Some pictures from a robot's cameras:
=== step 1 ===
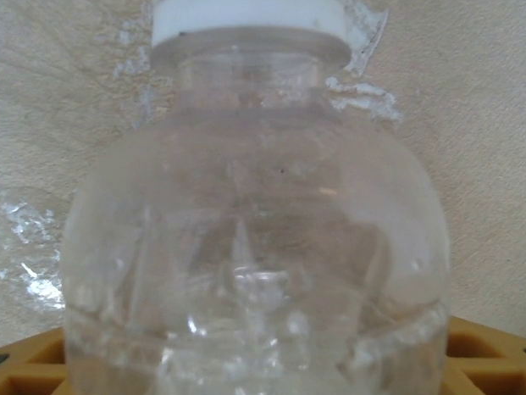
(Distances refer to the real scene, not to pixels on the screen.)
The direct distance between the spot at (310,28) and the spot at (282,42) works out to 7 millimetres.
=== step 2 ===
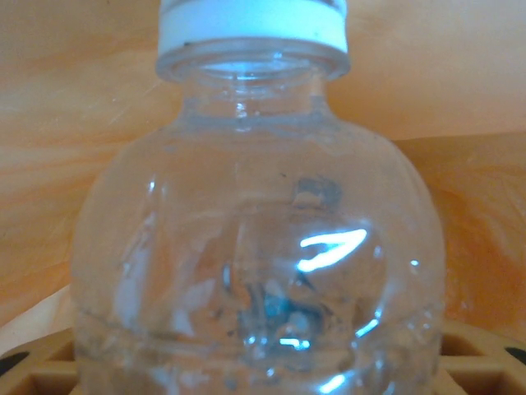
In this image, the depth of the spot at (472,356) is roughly 59 millimetres.
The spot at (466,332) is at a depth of 68 millimetres.
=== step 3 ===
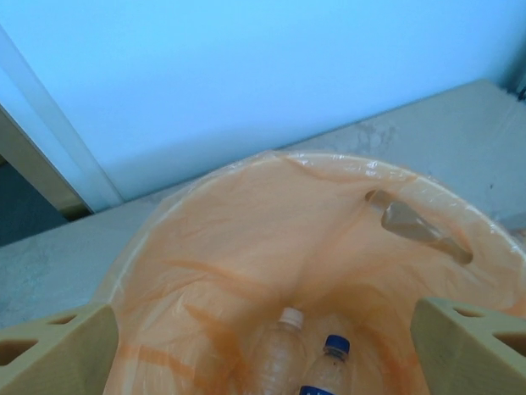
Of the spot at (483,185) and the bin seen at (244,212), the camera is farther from the spot at (483,185).
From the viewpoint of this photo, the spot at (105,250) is 569 millimetres away.
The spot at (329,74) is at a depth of 603 millimetres.
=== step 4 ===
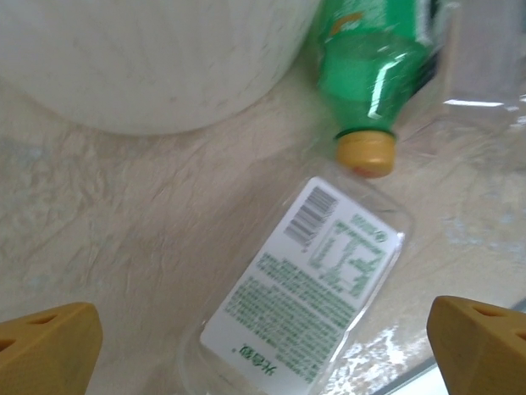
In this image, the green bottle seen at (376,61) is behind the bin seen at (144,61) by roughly 48 millimetres.
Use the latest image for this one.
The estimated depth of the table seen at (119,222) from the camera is 190 millimetres.
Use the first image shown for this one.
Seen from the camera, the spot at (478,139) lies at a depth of 99 millimetres.
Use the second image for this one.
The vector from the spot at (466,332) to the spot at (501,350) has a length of 7 millimetres.
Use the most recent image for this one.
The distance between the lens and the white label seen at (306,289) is 151 millimetres.
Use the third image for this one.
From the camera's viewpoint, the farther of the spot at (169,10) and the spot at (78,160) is the spot at (78,160).
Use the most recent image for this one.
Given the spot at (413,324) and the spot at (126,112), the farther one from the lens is the spot at (413,324).
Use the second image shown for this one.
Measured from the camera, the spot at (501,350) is 60 millimetres away.
